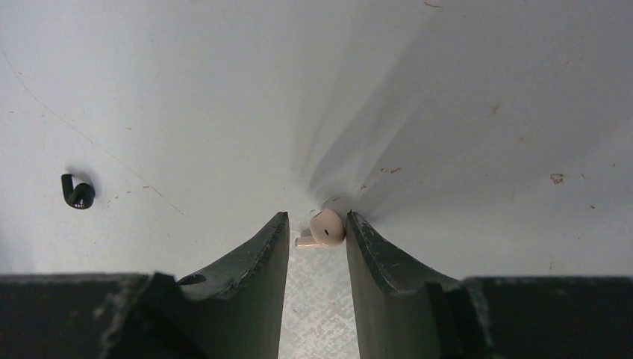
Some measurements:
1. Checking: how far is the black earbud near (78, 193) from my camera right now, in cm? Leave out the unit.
21.9
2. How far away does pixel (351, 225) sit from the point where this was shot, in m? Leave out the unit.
0.125
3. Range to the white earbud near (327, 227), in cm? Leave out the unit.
14.9
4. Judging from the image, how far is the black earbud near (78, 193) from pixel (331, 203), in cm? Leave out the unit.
18.5
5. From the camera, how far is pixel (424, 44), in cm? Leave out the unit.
11.1
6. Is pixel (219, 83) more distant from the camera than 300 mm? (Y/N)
N
